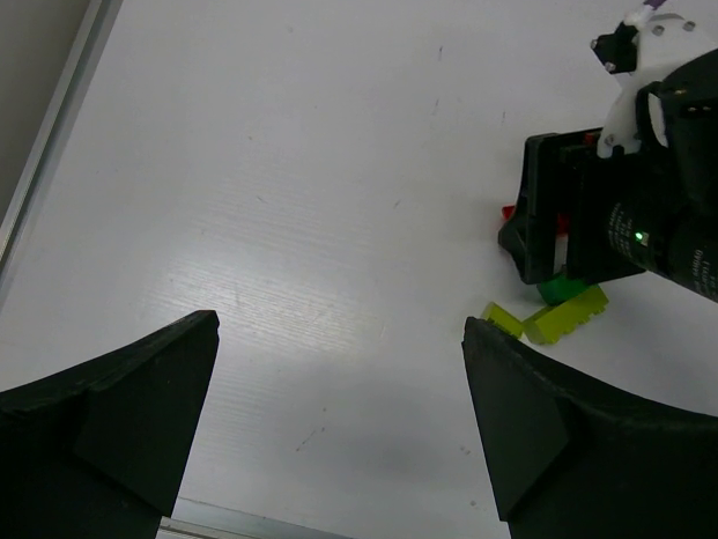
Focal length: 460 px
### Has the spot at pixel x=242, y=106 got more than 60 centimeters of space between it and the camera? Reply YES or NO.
NO.

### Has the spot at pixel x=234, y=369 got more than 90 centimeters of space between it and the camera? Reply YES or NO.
NO.

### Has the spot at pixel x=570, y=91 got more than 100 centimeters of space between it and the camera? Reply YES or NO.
NO.

